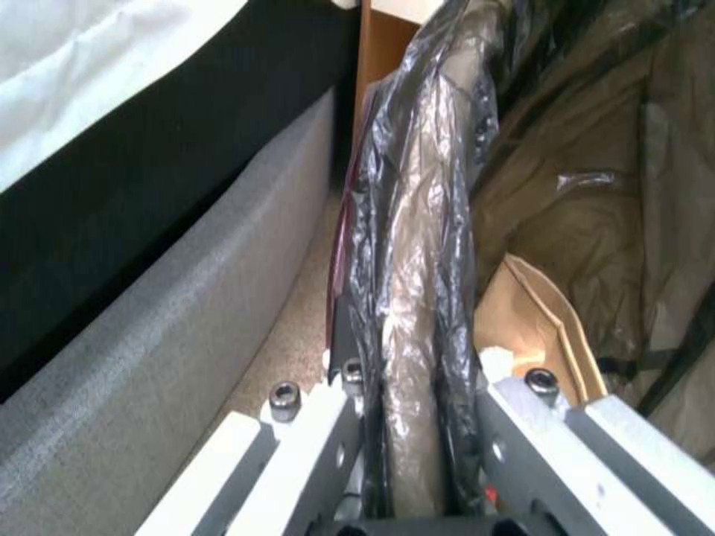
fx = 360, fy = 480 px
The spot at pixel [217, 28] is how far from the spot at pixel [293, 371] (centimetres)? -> The real-world distance between the spot at pixel [293, 371] and the spot at pixel [217, 28] is approximately 33.2 centimetres.
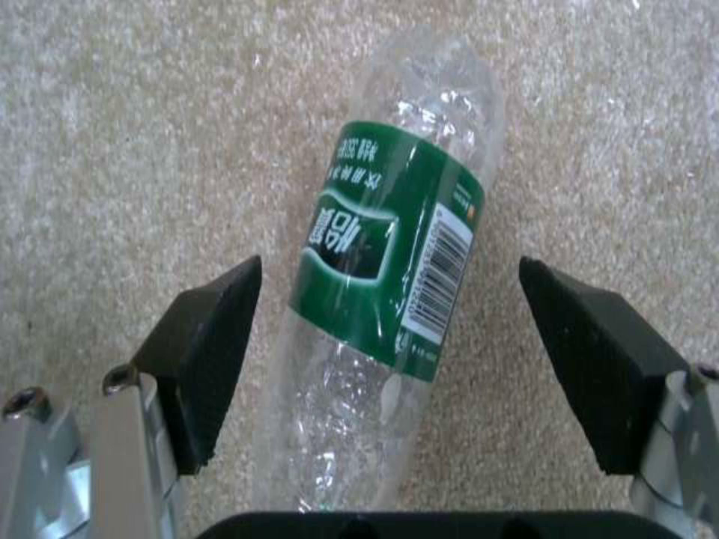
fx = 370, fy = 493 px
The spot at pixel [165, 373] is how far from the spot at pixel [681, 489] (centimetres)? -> The real-world distance between the spot at pixel [681, 489] and the spot at pixel [165, 373] is approximately 10.9 centimetres.
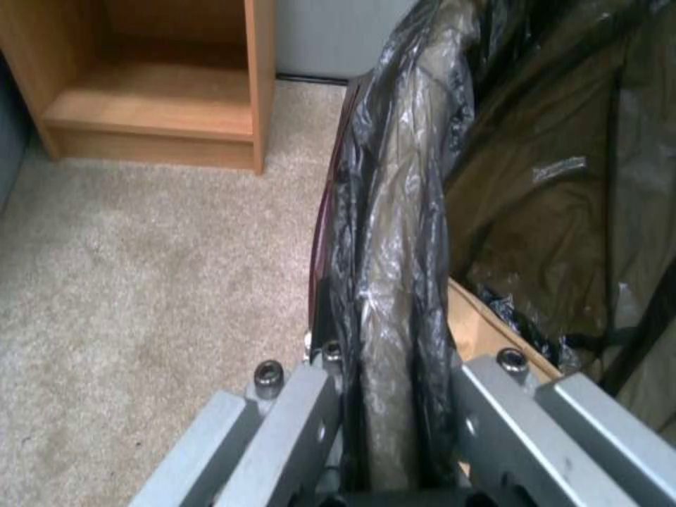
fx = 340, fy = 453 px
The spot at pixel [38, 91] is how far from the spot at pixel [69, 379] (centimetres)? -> The real-world distance between the spot at pixel [69, 379] and the spot at pixel [38, 91] is approximately 41.2 centimetres.
